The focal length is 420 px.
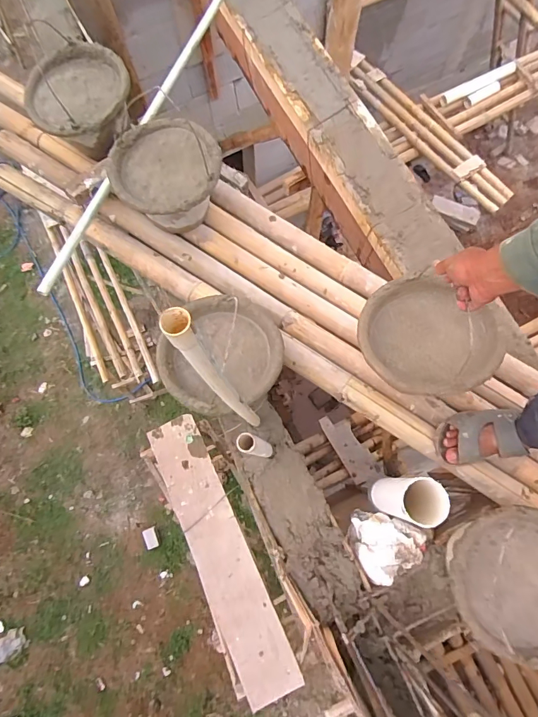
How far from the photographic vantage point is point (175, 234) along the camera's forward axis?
41.93 inches

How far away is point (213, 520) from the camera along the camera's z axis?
2512 mm

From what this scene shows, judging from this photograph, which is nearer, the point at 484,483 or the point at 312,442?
the point at 484,483

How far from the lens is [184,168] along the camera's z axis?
960 mm

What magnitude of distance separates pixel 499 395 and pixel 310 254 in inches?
22.04

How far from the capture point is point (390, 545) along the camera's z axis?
90.1cm

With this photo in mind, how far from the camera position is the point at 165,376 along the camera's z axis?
33.02 inches

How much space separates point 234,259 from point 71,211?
1.491ft

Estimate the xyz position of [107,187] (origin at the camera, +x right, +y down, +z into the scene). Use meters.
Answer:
(-0.395, -0.418, 1.012)

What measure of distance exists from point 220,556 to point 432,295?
7.095 feet

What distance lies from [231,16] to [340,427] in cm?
196.5

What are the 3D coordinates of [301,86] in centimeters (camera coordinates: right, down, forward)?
(10.0, -83.5, 127.6)

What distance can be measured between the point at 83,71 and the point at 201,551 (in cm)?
233.5

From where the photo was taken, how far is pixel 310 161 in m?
1.369

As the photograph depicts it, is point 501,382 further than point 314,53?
No

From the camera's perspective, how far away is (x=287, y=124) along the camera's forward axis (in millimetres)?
1399

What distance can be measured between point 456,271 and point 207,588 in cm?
242.0

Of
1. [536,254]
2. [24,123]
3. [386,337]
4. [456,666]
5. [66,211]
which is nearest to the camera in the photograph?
[536,254]

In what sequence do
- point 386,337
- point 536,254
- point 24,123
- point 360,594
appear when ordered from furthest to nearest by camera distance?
point 24,123
point 360,594
point 386,337
point 536,254

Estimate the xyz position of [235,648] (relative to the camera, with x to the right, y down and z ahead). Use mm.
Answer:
(-187, 1607, 2300)

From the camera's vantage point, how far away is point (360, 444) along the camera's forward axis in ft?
8.102

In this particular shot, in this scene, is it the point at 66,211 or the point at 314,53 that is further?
the point at 314,53

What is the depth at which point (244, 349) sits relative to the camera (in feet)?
2.991
